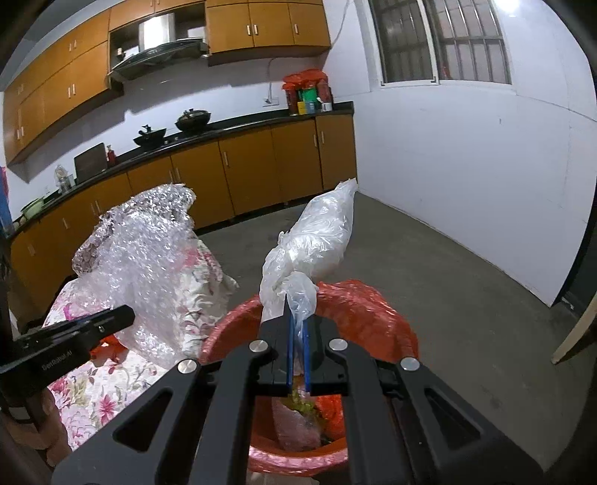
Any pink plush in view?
No
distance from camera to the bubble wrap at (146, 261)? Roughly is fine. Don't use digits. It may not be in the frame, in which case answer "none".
Fourteen centimetres
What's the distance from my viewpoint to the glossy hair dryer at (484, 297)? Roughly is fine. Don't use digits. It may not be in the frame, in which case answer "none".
none
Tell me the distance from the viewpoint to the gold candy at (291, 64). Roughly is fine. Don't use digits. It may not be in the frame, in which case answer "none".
none
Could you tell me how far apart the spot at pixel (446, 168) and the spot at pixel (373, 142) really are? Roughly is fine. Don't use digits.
Seventy-two centimetres
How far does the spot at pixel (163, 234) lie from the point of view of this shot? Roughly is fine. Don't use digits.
Fourteen centimetres
